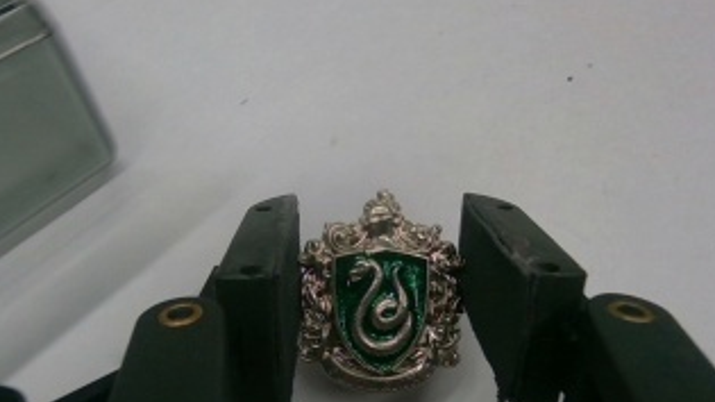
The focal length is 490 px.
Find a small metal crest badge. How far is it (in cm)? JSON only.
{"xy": [382, 264], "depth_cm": 9.2}
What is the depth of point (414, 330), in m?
0.091
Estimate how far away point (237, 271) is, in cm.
7.4
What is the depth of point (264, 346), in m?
0.075
